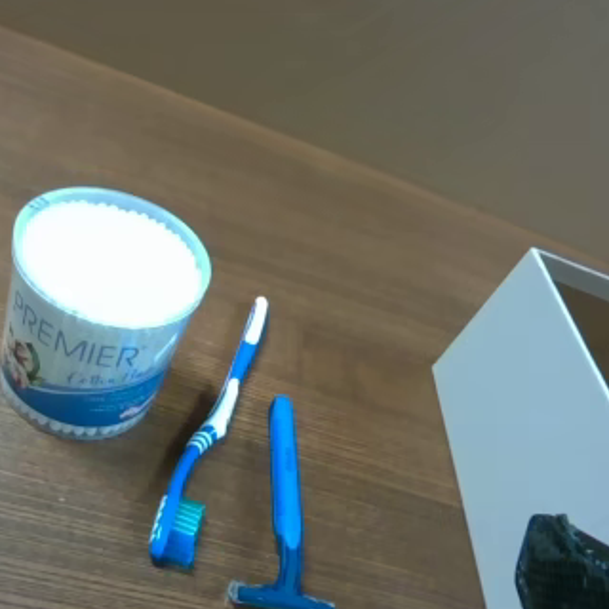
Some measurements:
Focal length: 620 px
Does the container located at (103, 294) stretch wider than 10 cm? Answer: no
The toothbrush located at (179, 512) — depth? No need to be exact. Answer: 25 cm
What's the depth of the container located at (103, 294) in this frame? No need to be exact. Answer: 23 cm
